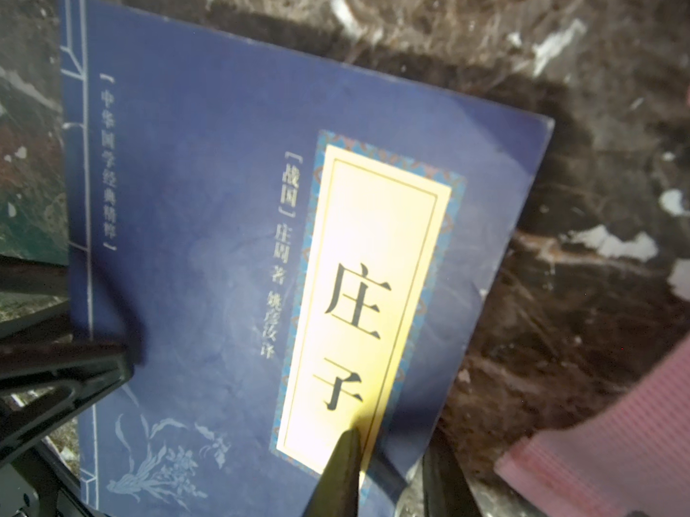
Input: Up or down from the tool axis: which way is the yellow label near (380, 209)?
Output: up
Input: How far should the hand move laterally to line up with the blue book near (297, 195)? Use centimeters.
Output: left by 2 cm
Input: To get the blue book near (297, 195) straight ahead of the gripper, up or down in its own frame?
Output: up
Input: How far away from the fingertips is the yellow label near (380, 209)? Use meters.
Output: ~0.06 m
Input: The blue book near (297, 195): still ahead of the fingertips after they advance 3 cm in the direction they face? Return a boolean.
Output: false
